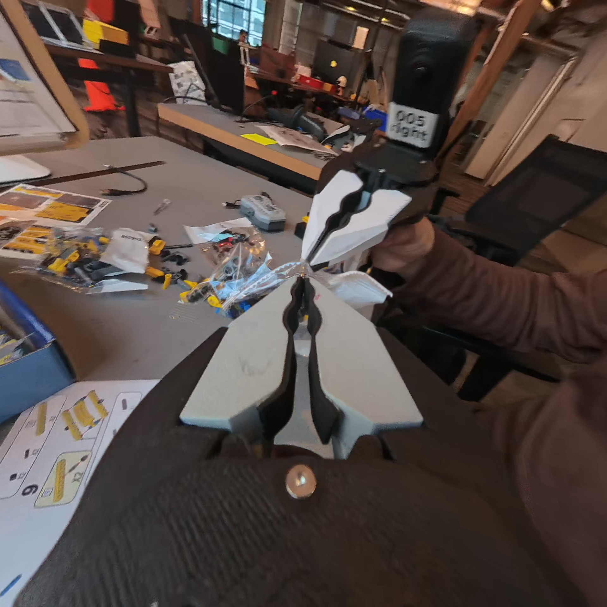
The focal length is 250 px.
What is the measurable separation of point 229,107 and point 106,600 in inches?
43.07

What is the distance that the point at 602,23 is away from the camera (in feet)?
13.91

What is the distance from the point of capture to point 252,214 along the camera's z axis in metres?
0.51

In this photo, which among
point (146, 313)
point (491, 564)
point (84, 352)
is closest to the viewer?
point (491, 564)

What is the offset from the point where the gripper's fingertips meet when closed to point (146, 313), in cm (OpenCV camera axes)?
(-18.0, 2.6, 14.0)

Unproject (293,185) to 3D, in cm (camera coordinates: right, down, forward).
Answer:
(-3.0, -35.1, 75.5)

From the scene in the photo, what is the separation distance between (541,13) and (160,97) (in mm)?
6507

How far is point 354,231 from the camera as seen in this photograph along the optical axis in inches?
6.61

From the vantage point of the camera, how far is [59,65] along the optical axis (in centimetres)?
137.3

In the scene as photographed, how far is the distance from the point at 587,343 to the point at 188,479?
460 millimetres

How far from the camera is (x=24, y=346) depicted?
0.685ft

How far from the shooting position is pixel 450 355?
801mm

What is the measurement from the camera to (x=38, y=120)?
15.31 inches

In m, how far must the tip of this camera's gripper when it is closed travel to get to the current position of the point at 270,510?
0.12

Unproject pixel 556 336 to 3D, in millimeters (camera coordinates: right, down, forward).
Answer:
(337, 44, 339)

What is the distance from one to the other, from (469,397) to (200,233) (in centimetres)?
59.3

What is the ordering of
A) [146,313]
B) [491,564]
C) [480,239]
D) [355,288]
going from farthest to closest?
[480,239], [146,313], [355,288], [491,564]

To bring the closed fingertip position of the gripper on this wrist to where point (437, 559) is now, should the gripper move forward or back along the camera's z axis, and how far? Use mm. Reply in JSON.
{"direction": "back", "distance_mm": 111}

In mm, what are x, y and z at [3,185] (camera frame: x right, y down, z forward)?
(-471, -186, 400)

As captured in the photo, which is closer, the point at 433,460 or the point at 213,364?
the point at 433,460

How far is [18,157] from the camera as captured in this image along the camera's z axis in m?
0.46

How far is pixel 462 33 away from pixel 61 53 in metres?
2.03

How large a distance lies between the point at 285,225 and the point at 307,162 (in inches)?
9.74

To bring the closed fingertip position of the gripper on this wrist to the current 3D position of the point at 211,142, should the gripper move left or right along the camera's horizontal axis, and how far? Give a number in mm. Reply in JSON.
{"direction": "left", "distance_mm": 273}

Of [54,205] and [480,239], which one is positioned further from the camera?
[480,239]

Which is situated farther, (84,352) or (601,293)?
(601,293)

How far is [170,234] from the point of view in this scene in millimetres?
418
